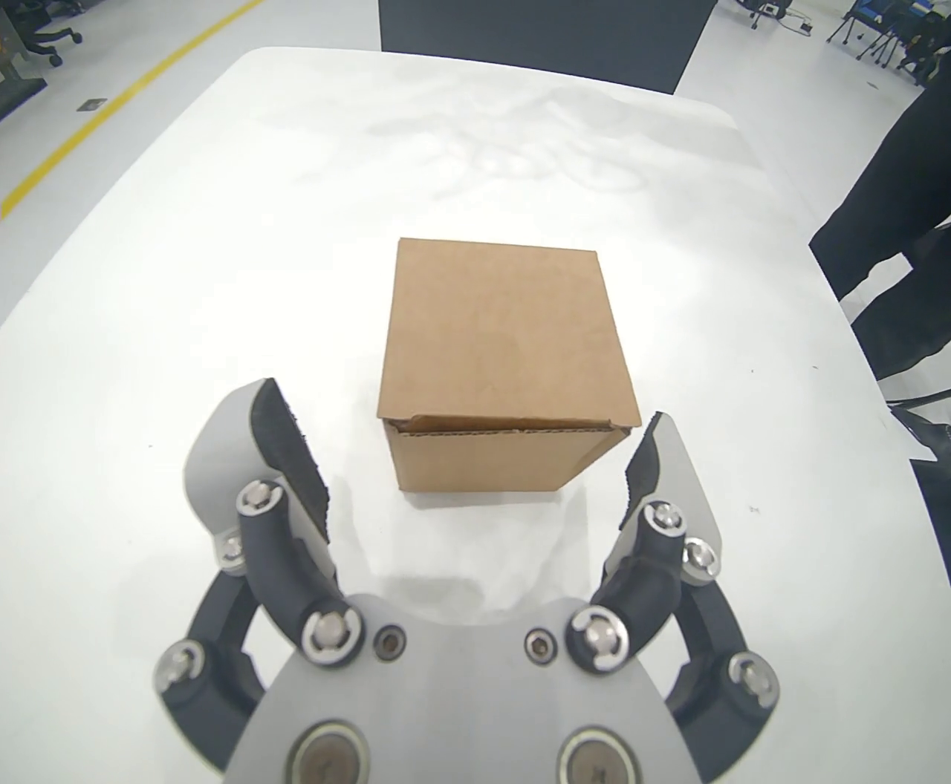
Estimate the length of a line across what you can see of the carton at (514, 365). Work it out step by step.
Physical size ~ 7.6 cm
Endpoints: (383, 365), (626, 365)
Size in pixels = 626 - 383 = 243 px
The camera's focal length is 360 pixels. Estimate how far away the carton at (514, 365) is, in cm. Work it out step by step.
Distance from the camera = focal length * physical size / size in pixels = 360 * 7.6 / 243 = 11.3 cm
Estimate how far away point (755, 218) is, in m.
0.30
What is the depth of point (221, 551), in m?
0.08
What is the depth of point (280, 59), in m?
0.39
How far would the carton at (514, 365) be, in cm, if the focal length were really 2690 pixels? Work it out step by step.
Distance from the camera = focal length * physical size / size in pixels = 2690 * 7.6 / 243 = 84.1 cm
